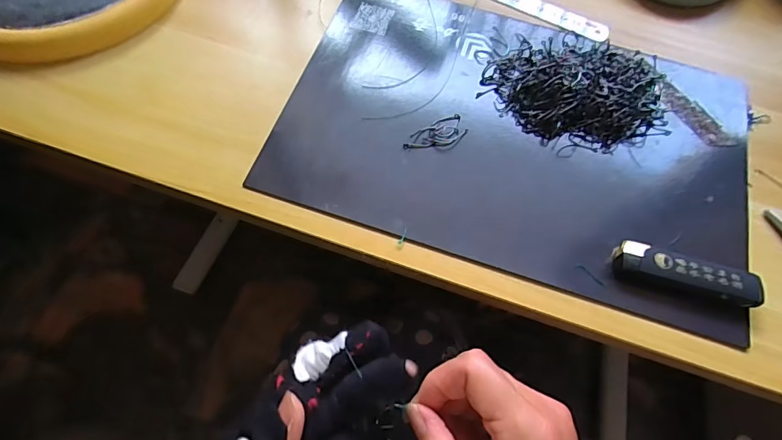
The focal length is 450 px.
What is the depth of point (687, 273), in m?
0.250
